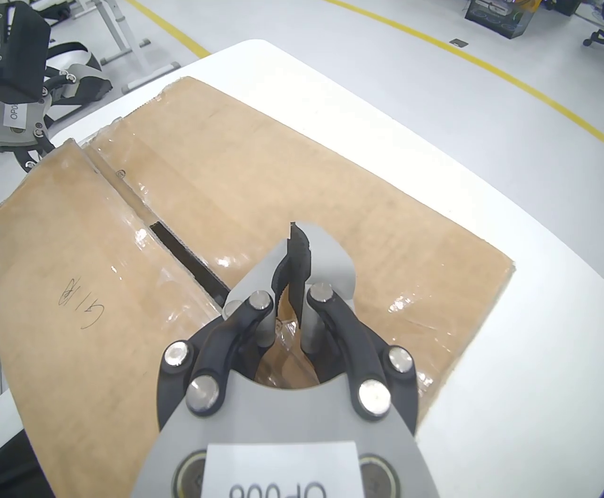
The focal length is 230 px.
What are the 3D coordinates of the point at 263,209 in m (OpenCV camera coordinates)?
(-0.017, -0.021, 0.144)

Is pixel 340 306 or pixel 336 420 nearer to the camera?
pixel 336 420

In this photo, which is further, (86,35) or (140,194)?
(86,35)

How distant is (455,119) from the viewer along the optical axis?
1267mm

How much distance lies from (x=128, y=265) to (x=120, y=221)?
3.5 cm

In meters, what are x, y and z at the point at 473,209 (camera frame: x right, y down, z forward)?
(0.264, -0.048, 0.305)

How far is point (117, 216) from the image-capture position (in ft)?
0.497

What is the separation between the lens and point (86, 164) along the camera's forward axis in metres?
0.175

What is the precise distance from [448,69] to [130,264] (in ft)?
7.317

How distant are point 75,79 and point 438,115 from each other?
166.3 centimetres

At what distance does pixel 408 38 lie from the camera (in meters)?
1.682

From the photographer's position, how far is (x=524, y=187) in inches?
41.09

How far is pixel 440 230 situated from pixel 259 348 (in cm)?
11.6

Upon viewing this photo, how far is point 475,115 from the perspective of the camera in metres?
1.274

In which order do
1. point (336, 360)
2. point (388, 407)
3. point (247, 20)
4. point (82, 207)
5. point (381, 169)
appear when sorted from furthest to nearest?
point (247, 20)
point (381, 169)
point (82, 207)
point (336, 360)
point (388, 407)

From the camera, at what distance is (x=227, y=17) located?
2039mm

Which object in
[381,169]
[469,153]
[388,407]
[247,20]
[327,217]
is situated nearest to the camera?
[388,407]

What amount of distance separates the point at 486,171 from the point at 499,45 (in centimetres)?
153.8

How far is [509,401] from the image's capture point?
0.209m

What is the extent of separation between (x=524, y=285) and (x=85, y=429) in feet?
1.380

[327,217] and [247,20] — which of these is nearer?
[327,217]

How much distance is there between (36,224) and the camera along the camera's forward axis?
0.512ft

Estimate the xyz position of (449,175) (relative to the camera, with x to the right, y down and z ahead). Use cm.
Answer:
(24.9, -10.5, 33.3)
